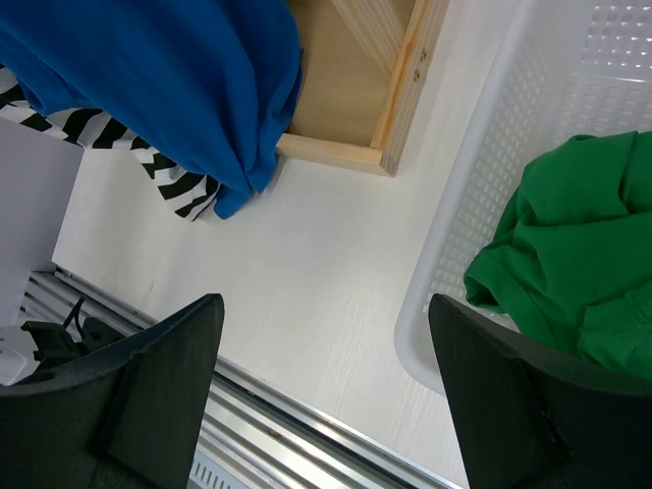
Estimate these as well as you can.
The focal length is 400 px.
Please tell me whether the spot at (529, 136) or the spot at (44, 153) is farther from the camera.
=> The spot at (44, 153)
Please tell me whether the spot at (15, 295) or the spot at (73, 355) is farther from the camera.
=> The spot at (15, 295)
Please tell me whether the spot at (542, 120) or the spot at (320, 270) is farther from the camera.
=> The spot at (320, 270)
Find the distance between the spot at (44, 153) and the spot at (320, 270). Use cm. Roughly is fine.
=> 60 cm
